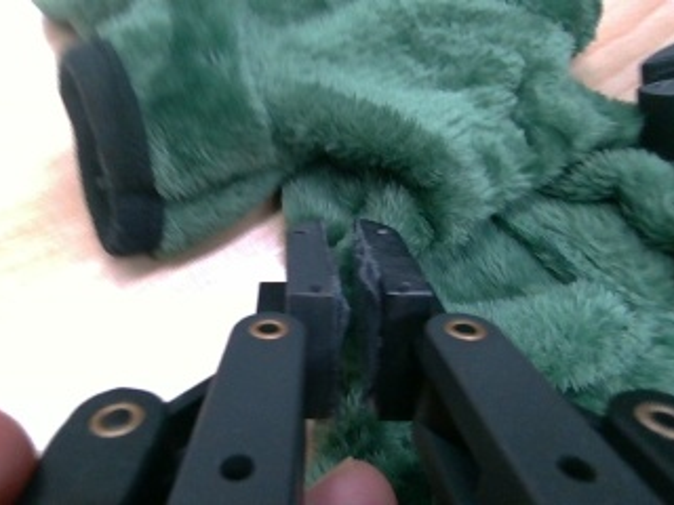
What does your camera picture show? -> It shows my black gripper over a crumpled, fuzzy green garment with a black cuff on a pale surface.
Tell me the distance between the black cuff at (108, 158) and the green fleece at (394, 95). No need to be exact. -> 7 centimeters
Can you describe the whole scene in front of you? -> A fuzzy green garment with a black cuff lies crumpled on a light, wood-toned surface. My black gripper jaws reach in from the bottom of the view, over the fabric, and fingertips show at the bottom edge. Part of another black object is visible at the right edge.
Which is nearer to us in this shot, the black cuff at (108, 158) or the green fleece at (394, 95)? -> the black cuff
